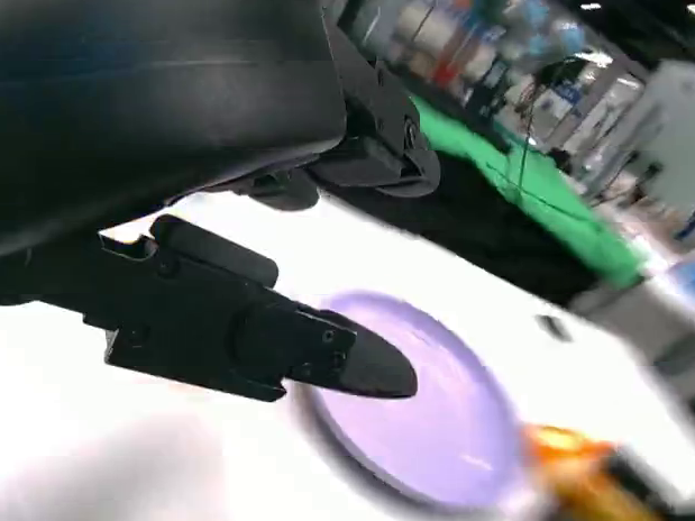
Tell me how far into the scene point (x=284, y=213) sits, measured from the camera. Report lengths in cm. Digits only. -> 51.5
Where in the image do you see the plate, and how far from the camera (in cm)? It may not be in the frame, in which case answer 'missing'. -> (x=432, y=420), 34.1 centimeters
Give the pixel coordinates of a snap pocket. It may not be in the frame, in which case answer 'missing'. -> missing
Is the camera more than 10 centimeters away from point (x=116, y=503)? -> Yes.
